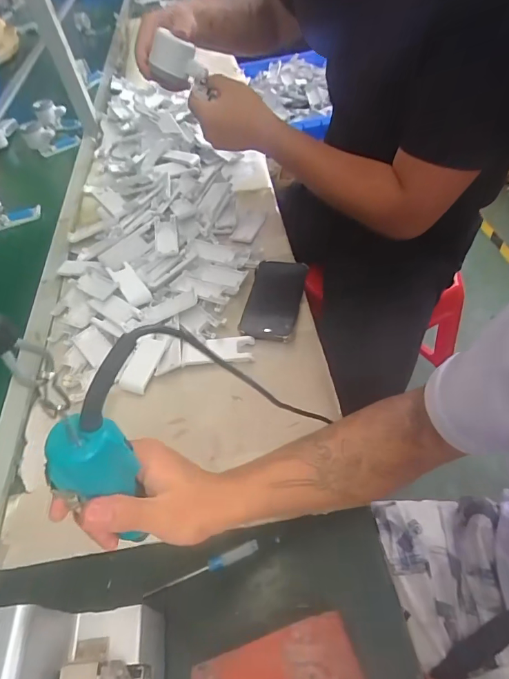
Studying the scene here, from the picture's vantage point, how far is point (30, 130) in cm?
110.9

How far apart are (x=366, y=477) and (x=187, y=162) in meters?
0.75

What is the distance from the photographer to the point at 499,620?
434 millimetres

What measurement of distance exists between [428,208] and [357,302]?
0.34 metres

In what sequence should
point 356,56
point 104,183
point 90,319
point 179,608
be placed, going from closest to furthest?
1. point 179,608
2. point 90,319
3. point 356,56
4. point 104,183

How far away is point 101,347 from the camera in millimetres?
595

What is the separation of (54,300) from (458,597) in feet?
2.34

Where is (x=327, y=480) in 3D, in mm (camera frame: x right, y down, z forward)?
(69, 133, 383)

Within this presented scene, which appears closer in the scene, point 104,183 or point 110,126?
point 104,183

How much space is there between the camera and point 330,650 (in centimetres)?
32.7

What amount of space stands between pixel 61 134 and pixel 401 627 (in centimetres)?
135.2

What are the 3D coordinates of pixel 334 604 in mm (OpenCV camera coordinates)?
(74, 245, 378)

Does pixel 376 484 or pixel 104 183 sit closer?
pixel 376 484

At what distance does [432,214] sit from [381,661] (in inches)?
20.77

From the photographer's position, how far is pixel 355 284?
2.922 ft

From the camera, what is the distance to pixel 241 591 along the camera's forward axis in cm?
39.0

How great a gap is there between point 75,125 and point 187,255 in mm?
803

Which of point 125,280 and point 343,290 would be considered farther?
point 343,290

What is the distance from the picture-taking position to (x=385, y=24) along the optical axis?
25.73 inches

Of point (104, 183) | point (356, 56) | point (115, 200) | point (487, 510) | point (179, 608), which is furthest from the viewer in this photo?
point (104, 183)

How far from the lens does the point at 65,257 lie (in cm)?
76.1

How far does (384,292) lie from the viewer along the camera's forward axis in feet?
2.92

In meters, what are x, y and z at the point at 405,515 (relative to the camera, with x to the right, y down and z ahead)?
(0.208, 0.243, 0.560)
